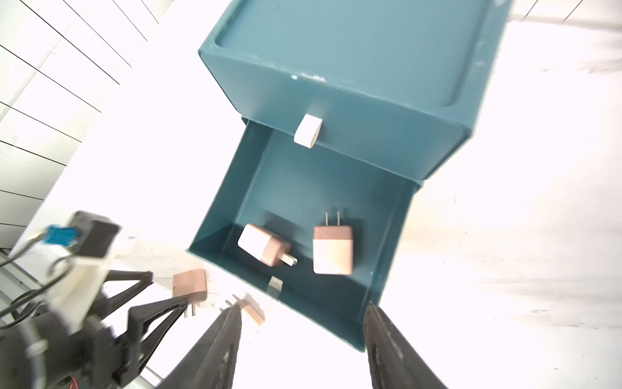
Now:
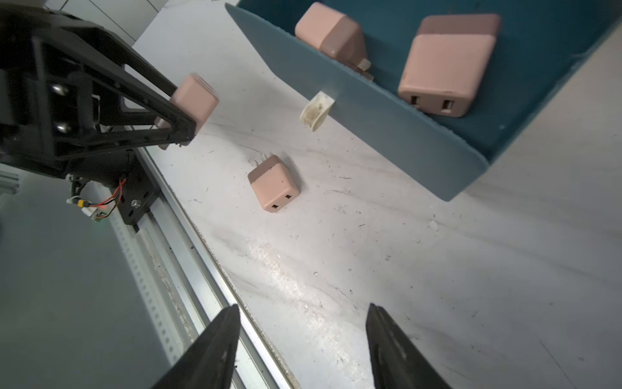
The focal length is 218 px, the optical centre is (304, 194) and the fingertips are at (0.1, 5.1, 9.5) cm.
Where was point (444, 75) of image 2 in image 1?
[334, 264]
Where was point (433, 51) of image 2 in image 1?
[324, 249]
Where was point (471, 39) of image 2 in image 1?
[341, 242]
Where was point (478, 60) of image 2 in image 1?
[348, 253]
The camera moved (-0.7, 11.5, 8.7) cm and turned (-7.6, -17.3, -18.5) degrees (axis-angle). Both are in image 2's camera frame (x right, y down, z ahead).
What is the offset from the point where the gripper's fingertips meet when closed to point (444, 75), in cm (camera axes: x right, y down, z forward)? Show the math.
Match in image 1: (334, 264)
Lens distortion: small, but non-square pixels can throw off triangulation
Depth by eye ≈ 12.1 cm
Right of the camera ≈ 7.8 cm
Down from the camera ≈ -6.2 cm
Offset = (right, down, depth) − fingertips = (7.8, -6.2, 12.1) − (0.1, 5.1, 9.5) = (7.7, -11.3, 2.6) cm
Between the fingers? no
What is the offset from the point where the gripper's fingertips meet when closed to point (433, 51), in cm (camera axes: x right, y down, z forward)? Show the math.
Match in image 1: (324, 249)
Lens distortion: small, but non-square pixels can throw off triangulation
Depth by eye ≈ 12.6 cm
Right of the camera ≈ 7.5 cm
Down from the camera ≈ -7.7 cm
Offset = (right, down, depth) − fingertips = (7.5, -7.7, 12.6) − (0.1, 5.1, 9.5) = (7.4, -12.8, 3.1) cm
Between the fingers? no
